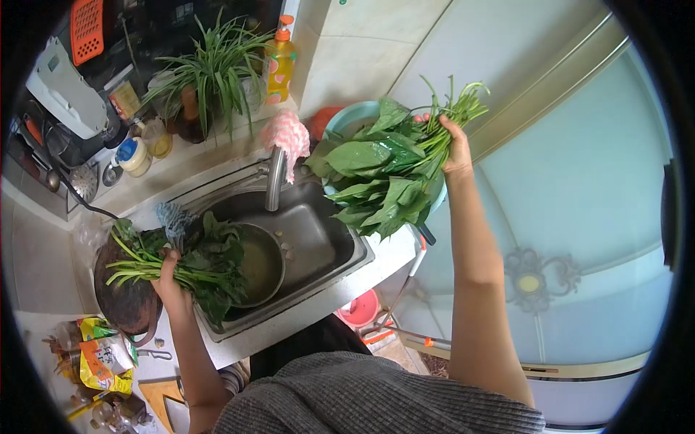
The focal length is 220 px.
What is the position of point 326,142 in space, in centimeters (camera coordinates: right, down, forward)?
(-2.5, -15.0, 44.5)

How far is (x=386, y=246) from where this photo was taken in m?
0.74

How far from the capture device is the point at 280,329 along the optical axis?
55.9 centimetres

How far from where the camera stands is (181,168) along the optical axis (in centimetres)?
51.2

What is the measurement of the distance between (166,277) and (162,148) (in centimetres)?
35.9

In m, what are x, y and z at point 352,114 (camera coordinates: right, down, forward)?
(0.033, -0.246, 0.505)

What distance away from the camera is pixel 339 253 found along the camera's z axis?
33.25 inches

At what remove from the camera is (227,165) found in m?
0.61

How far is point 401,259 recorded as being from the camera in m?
0.74

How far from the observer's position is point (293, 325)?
0.58 m

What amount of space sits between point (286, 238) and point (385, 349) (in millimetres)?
1076

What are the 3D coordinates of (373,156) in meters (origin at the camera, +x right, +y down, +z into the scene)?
(0.056, -0.094, 0.350)

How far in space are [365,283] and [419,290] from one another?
44.4 centimetres

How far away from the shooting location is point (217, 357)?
0.48 meters

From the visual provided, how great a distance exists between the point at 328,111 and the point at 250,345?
0.74 meters

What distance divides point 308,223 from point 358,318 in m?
0.78

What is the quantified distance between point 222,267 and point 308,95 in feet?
1.54

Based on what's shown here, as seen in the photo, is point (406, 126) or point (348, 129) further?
point (348, 129)

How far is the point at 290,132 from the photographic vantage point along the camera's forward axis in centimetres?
32.9
